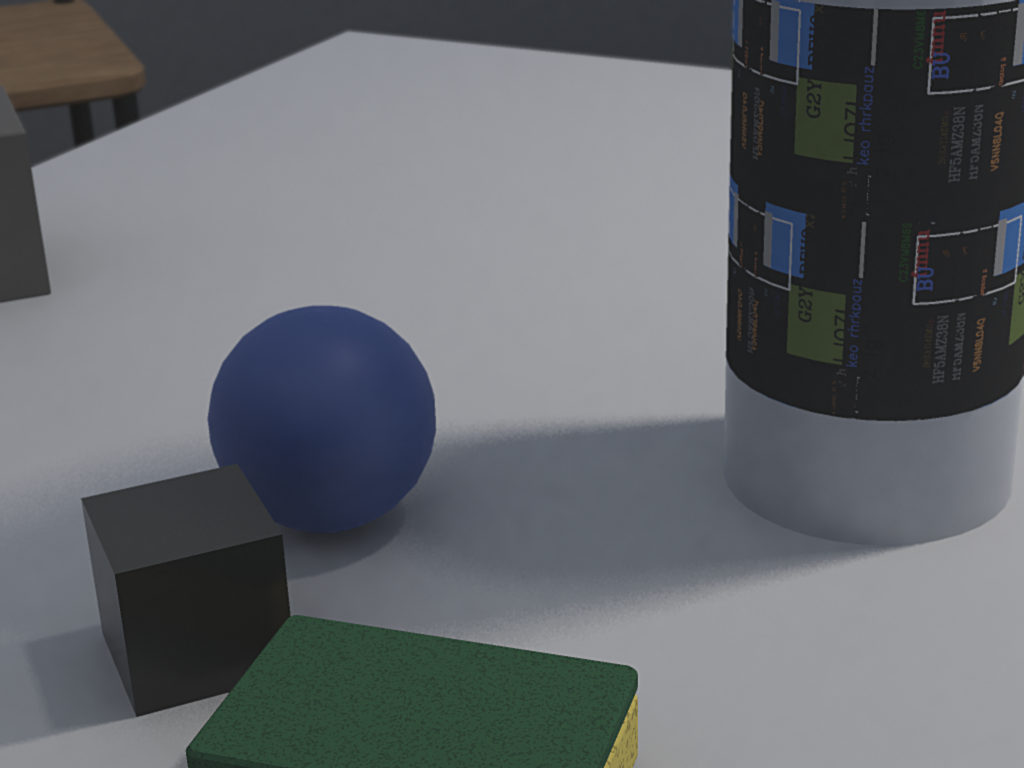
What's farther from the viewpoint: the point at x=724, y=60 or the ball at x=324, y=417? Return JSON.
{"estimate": "point at x=724, y=60"}
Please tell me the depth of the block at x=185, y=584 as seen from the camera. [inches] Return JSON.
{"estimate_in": 17}
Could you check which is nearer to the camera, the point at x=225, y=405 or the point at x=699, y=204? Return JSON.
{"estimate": "point at x=225, y=405"}
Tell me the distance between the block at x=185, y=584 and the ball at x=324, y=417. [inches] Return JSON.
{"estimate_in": 3}
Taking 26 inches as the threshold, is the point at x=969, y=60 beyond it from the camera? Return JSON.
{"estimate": false}
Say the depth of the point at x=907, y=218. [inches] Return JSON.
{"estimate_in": 18}
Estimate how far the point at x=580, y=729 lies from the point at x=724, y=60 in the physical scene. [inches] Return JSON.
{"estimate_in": 133}
